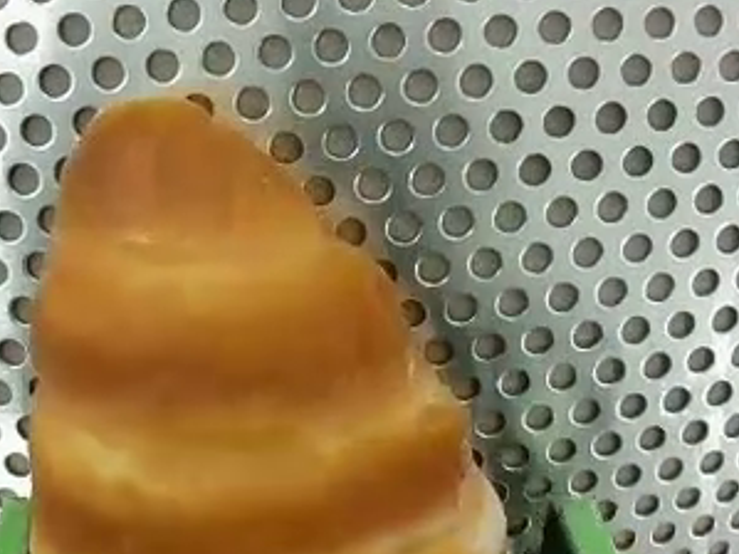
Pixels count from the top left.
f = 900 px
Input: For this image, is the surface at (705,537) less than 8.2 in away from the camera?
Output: Yes.
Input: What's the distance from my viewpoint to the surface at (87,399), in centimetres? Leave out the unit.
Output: 10.6
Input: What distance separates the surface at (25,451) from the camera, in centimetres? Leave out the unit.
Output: 14.4
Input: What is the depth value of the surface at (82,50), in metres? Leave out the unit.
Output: 0.123
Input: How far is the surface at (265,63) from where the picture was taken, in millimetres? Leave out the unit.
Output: 127
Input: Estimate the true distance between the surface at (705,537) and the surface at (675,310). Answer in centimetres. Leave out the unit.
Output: 4.9
